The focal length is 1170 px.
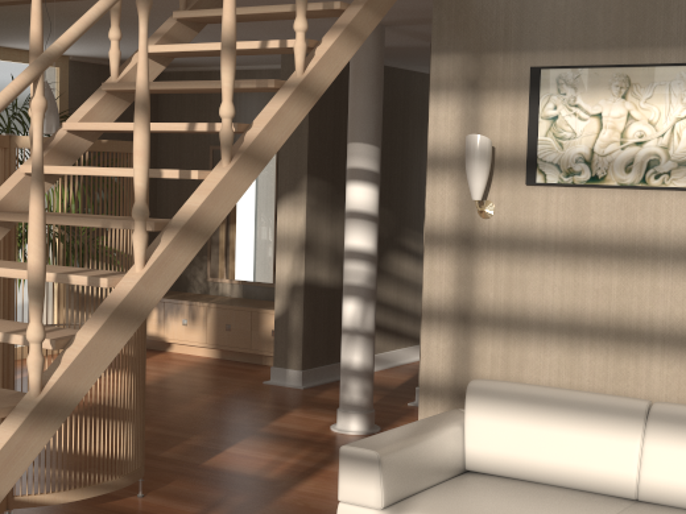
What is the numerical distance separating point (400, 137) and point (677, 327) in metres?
4.95

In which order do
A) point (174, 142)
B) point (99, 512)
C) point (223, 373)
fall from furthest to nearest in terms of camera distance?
1. point (174, 142)
2. point (223, 373)
3. point (99, 512)

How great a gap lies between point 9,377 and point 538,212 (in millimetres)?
2285

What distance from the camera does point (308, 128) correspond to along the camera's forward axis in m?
8.21

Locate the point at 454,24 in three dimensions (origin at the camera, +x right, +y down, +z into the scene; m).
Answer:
(0.48, -1.00, 5.03)

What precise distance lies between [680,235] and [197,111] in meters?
6.25

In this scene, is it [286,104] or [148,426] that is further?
[148,426]

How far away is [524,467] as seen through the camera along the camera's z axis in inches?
173

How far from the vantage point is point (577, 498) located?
4150mm

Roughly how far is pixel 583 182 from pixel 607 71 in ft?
1.48

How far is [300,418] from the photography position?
7285mm

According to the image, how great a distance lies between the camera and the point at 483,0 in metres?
4.95

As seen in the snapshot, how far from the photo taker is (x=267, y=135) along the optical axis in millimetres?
4137

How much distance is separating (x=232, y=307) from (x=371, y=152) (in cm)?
285

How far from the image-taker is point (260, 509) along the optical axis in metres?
5.30

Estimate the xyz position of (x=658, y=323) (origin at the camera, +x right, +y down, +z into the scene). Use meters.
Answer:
(1.25, 0.26, 4.60)

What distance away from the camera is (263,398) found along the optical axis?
310 inches

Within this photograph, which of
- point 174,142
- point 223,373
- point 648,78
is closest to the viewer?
point 648,78

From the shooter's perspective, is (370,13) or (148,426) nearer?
(370,13)

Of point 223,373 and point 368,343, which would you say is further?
point 223,373

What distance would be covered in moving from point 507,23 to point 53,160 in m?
1.94

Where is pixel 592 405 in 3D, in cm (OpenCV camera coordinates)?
(92, 55, 431)

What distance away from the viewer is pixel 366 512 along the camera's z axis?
407 cm
